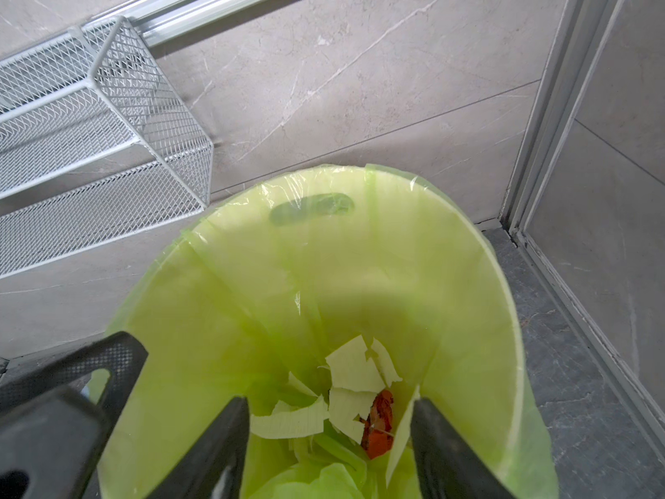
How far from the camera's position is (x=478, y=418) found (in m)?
0.149

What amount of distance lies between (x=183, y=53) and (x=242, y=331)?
0.878 ft

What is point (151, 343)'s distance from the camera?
214 millimetres

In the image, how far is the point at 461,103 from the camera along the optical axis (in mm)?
364

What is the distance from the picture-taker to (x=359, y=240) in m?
0.279

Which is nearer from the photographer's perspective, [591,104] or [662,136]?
[662,136]

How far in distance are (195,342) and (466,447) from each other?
0.780ft

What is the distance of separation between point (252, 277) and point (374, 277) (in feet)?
0.418

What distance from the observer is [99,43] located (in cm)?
24.9

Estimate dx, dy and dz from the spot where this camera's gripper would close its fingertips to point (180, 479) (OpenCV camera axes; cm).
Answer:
(-3.2, -0.7, -3.9)

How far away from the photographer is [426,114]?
367 mm

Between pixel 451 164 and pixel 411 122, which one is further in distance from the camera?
pixel 451 164

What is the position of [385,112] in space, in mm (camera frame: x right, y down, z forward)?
(68, -163, 357)

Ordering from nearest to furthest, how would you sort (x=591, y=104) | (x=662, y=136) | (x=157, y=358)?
(x=157, y=358) < (x=662, y=136) < (x=591, y=104)

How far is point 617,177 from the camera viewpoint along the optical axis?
1.095 ft

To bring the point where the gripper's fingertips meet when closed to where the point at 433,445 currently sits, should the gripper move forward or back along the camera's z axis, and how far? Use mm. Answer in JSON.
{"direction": "back", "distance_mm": 18}

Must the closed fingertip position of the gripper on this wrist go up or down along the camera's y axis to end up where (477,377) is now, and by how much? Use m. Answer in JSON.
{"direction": "down", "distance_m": 0.020}

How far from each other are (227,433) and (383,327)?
0.282 m

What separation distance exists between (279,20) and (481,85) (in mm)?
254

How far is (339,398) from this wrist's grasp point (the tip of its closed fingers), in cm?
26.6

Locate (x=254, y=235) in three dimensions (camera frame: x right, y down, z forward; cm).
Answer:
(-7.4, -1.2, 26.8)

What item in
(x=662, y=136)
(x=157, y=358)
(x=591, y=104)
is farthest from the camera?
(x=591, y=104)

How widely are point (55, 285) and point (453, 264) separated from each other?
26.27 inches

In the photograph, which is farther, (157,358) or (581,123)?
(581,123)

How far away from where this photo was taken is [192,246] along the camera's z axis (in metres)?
0.242

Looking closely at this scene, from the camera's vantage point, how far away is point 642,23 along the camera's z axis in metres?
0.278

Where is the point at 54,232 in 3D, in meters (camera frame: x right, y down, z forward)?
(-0.331, -0.019, 0.333)
